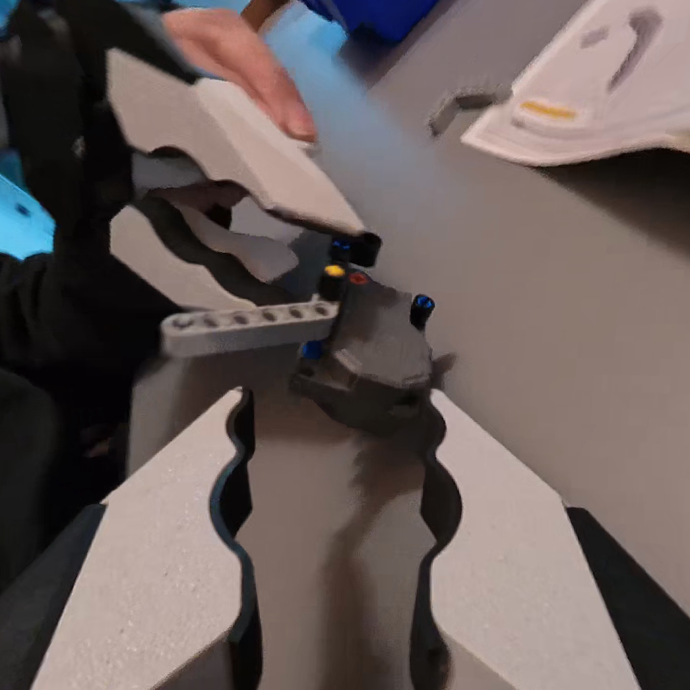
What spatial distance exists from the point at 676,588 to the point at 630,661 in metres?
0.063

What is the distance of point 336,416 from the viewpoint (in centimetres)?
15.5

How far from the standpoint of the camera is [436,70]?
33.6 cm

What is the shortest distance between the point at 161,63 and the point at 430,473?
150mm

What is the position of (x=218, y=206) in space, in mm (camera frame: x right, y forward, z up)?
(-58, 255, 58)

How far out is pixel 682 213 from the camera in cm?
16.9

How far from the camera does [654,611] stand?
0.068 m

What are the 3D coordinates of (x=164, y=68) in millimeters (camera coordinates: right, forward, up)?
(-55, 177, 79)

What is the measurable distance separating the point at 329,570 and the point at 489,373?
86mm

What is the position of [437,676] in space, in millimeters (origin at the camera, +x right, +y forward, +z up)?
(13, 66, -46)

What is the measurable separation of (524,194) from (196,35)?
0.138 metres

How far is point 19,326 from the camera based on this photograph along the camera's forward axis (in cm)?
37.7

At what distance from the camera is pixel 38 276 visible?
38.1 centimetres

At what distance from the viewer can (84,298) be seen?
0.339m

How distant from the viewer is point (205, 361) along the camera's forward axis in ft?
1.045

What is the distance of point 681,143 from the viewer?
145 mm
